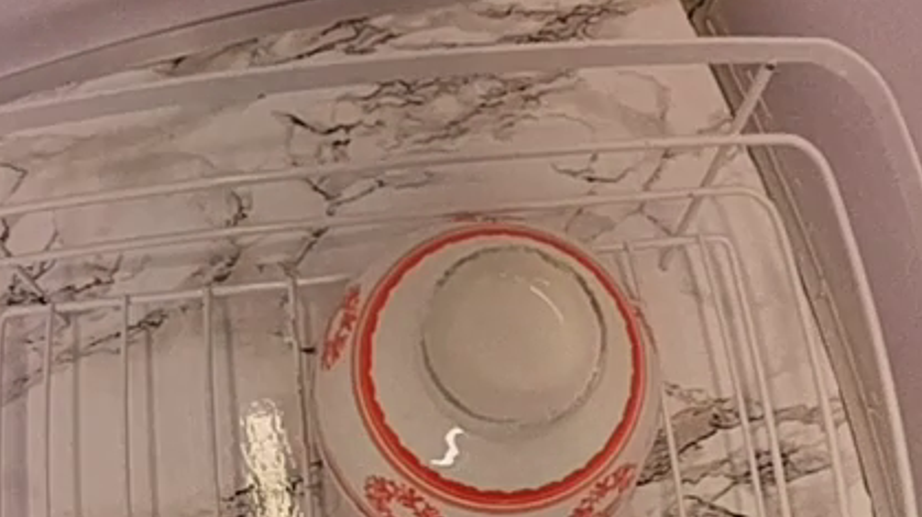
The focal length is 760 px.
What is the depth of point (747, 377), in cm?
26.5
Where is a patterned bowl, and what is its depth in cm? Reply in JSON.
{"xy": [485, 386], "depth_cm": 18.4}
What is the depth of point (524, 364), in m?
0.184
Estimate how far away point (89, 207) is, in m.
0.297
